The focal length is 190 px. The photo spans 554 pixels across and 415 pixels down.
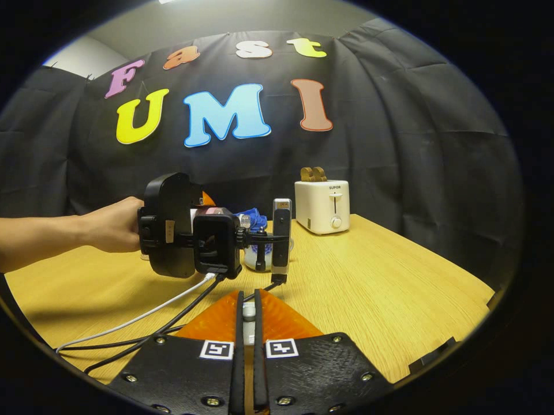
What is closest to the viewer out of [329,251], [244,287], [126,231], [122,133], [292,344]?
[292,344]

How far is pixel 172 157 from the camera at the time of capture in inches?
25.25

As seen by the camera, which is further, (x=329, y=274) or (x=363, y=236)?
(x=363, y=236)

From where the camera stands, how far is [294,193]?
0.743 meters

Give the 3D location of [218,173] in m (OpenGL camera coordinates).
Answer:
(-0.226, 0.152, -0.686)

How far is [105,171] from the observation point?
57.4cm

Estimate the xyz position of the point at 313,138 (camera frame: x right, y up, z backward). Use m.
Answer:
(0.159, 0.323, -0.715)

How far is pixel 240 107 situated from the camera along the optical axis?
0.646 m

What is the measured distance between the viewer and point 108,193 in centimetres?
59.3

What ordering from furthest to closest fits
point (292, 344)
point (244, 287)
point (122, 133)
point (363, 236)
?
1. point (122, 133)
2. point (363, 236)
3. point (244, 287)
4. point (292, 344)

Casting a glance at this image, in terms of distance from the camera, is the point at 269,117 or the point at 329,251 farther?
the point at 269,117

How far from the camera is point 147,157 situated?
618mm

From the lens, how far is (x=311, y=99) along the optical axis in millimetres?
682

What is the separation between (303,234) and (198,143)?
0.552m

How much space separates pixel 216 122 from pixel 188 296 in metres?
0.694

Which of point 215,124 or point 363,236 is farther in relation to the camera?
point 215,124

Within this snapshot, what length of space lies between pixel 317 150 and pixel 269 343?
764 mm

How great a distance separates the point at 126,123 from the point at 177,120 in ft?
0.920

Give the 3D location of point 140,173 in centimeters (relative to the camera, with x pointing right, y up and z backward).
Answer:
(-58.0, 17.4, -62.7)

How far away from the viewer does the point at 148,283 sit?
0.263 metres

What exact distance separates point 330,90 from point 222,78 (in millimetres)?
499

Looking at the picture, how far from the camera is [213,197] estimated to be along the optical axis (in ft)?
2.306

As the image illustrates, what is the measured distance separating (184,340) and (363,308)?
235 millimetres
